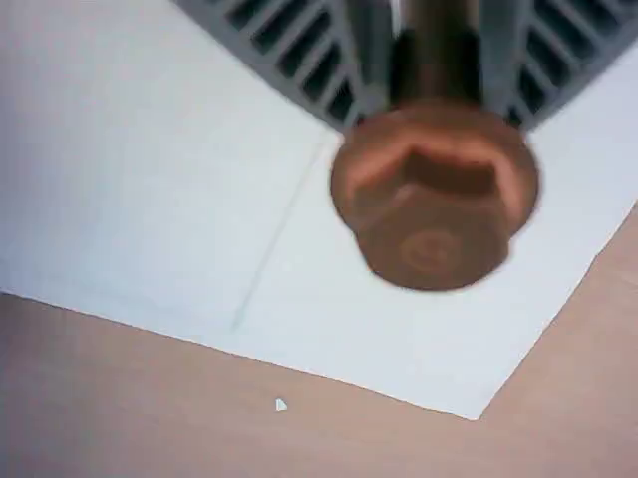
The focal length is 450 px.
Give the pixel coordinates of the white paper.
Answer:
[151, 179]

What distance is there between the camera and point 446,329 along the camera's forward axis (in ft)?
1.092

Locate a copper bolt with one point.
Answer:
[434, 199]

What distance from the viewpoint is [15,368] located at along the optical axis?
31.8 cm
